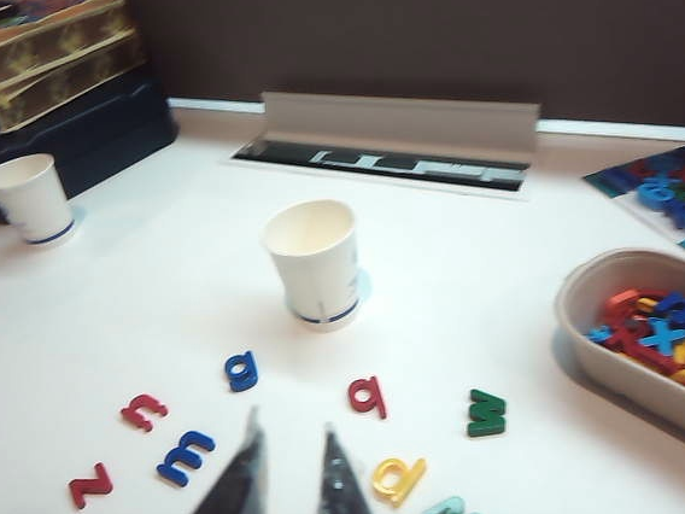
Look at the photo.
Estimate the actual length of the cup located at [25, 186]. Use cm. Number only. 9.8
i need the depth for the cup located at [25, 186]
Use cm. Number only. 54.8
